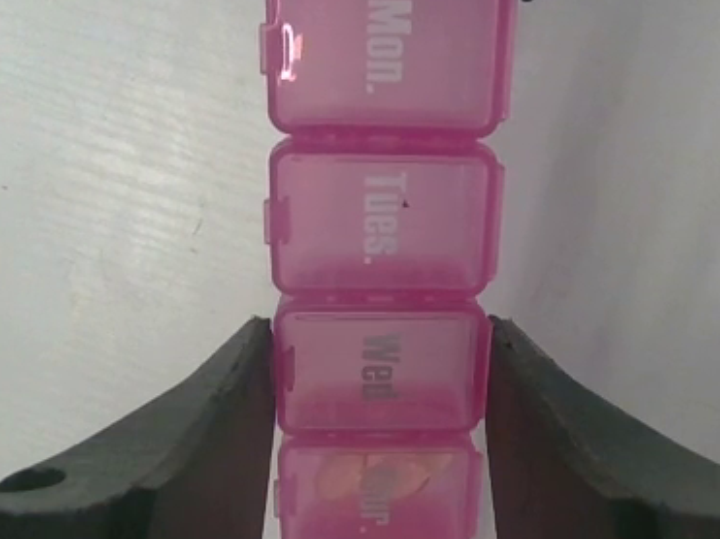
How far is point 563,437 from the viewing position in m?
0.089

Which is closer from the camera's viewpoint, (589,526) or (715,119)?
(589,526)

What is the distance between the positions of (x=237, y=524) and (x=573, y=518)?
4.9cm

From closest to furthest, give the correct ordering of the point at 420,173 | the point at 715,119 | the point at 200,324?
the point at 420,173, the point at 715,119, the point at 200,324

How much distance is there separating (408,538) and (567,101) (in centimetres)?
11.5

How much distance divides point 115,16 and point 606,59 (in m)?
0.131

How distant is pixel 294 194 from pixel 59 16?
0.391 feet

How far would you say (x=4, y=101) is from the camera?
212mm

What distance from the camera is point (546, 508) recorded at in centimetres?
9.4

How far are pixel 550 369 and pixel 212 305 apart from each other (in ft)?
0.400

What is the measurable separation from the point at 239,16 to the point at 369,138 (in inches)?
3.65

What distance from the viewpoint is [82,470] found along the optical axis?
0.080m

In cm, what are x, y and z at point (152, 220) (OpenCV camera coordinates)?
(-5.8, -1.4, 21.2)

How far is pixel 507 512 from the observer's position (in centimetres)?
12.2

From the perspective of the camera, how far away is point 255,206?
0.209 meters

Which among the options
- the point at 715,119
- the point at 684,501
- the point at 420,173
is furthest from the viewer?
the point at 715,119

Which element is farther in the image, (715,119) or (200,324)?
(200,324)

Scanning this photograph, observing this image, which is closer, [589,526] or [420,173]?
[589,526]

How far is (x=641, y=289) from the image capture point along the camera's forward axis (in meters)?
0.200

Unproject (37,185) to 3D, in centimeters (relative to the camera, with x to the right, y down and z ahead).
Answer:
(-9.0, -2.4, 21.5)

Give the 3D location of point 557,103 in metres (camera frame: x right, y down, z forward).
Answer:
(0.052, -0.043, 0.194)

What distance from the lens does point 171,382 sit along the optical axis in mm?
220

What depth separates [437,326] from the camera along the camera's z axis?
0.136m
